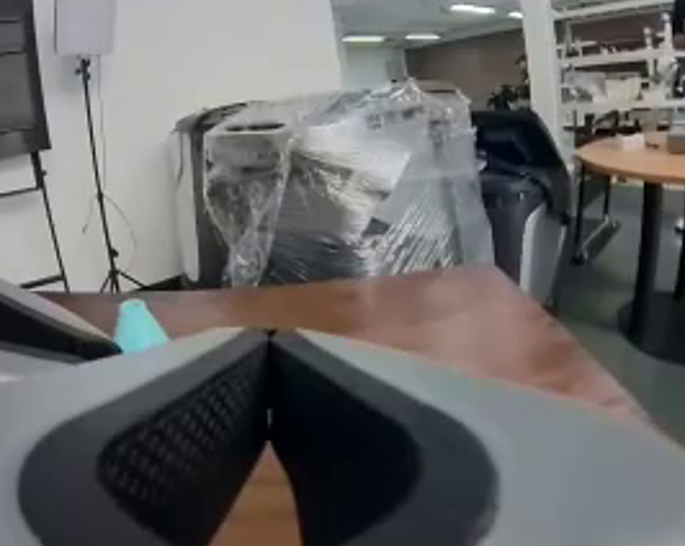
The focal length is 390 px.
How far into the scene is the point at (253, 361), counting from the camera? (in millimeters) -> It's about 105 millimeters away.
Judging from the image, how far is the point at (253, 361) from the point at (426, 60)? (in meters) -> Looks like 6.444 meters.
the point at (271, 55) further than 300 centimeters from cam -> No.
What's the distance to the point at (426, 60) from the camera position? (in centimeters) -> 548.5 centimeters.
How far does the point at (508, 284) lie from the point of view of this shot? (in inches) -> Around 25.4 inches.
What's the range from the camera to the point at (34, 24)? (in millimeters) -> Its depth is about 1022 millimeters.
